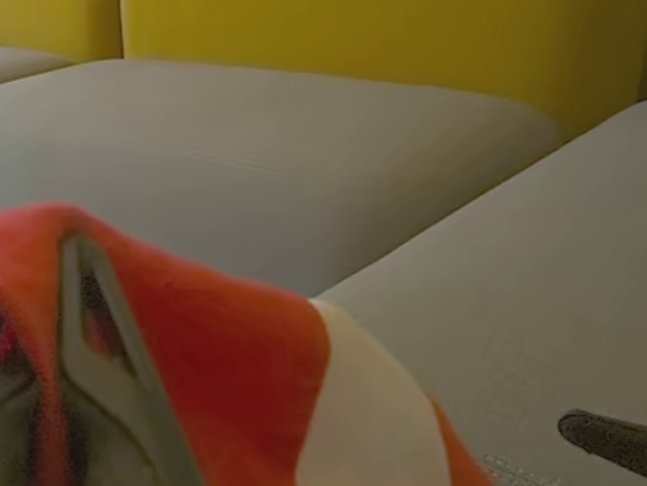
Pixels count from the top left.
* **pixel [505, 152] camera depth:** 1.2 m.
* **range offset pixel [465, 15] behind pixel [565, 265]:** 0.7 m.
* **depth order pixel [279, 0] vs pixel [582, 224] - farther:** Pixel [279, 0].
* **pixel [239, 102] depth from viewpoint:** 1.3 m.
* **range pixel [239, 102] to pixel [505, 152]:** 0.4 m.
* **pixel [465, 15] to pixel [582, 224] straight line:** 0.7 m.
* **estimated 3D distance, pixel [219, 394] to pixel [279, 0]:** 1.7 m.
